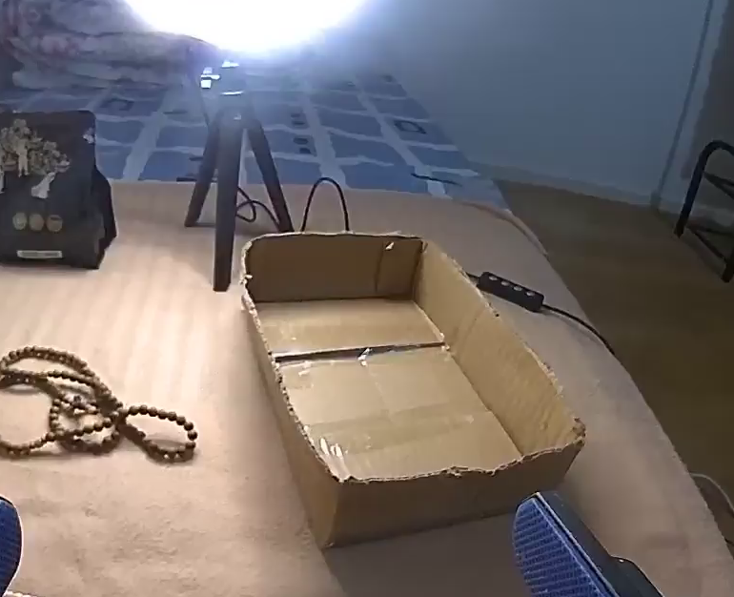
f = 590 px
* **viewer distance to point (307,170):** 83.9 centimetres
* **point (343,455) depth value:** 36.4 centimetres
* **estimated depth of point (157,509):** 30.6 centimetres
